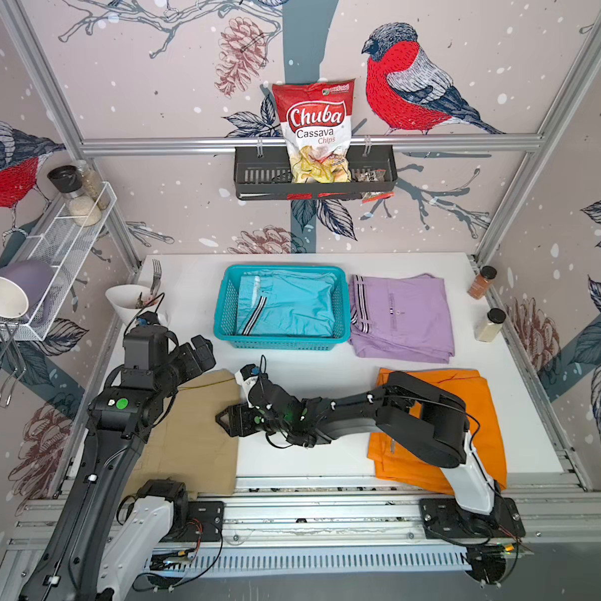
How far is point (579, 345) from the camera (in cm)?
86.8
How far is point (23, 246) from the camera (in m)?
0.761
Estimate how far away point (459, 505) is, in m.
0.640
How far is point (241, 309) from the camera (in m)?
1.058
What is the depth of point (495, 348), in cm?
101.9
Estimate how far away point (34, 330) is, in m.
0.641
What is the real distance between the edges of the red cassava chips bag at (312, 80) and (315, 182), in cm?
21.7
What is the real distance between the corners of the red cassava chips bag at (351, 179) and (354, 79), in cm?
21.4
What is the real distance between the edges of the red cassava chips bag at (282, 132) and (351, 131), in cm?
15.9
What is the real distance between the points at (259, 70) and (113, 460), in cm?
83.6
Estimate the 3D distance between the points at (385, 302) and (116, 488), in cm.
83.9
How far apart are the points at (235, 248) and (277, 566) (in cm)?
89.3
